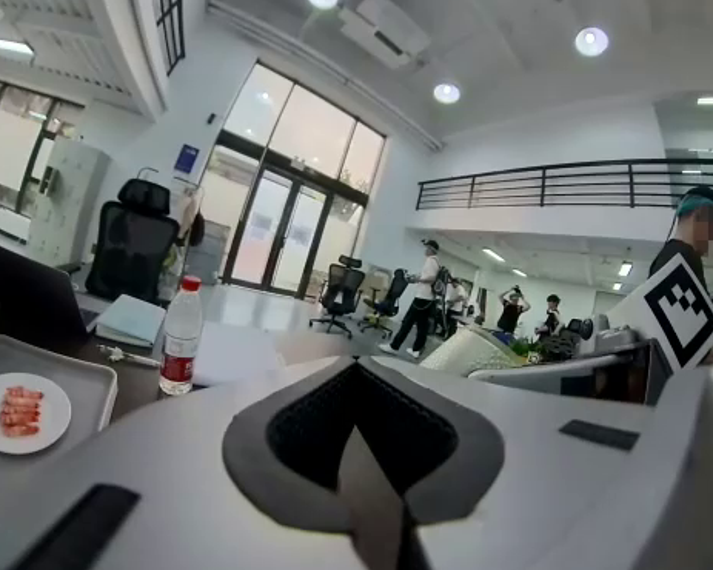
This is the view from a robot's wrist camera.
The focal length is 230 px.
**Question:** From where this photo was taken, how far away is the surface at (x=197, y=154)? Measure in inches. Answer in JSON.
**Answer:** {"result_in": 113.8}

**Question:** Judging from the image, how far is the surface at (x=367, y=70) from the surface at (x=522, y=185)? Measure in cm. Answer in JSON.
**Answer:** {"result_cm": 400.4}

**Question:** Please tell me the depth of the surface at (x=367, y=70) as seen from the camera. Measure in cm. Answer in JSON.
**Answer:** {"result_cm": 367.6}

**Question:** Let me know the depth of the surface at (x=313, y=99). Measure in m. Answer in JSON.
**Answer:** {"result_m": 3.918}

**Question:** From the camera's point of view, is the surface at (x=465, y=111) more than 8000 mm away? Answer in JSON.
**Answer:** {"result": false}

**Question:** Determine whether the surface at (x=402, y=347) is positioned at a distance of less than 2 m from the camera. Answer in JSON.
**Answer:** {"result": false}

